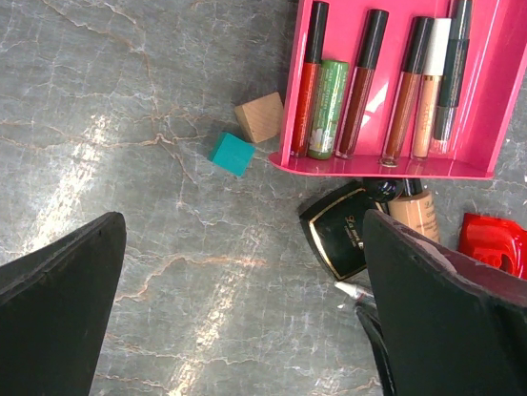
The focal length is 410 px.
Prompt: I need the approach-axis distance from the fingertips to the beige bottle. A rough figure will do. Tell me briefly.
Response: Approximately 105 millimeters.

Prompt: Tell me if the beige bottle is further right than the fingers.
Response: yep

